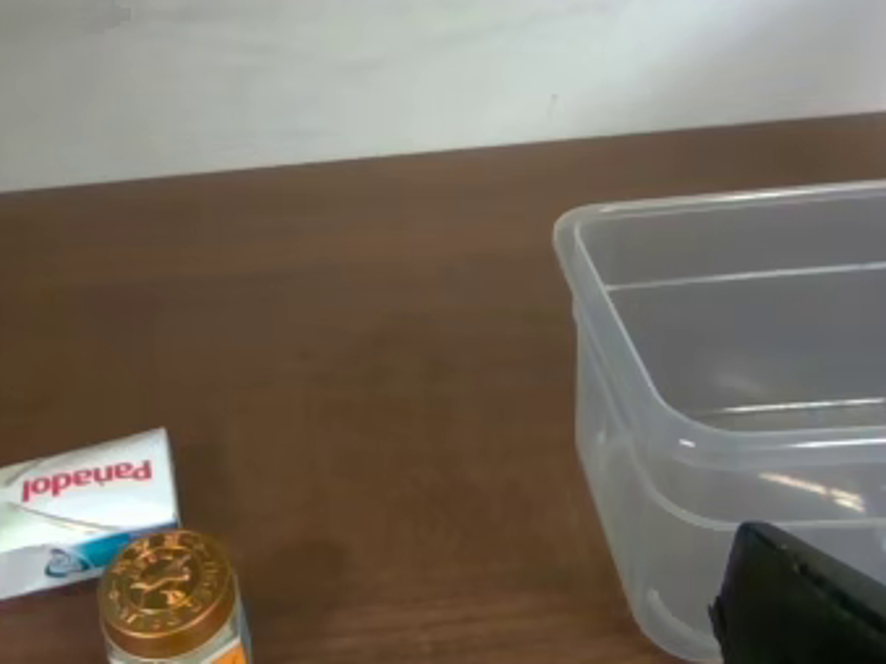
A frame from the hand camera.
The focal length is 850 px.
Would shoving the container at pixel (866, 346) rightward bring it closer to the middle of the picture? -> No.
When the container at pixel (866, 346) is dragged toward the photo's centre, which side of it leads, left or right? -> Left.
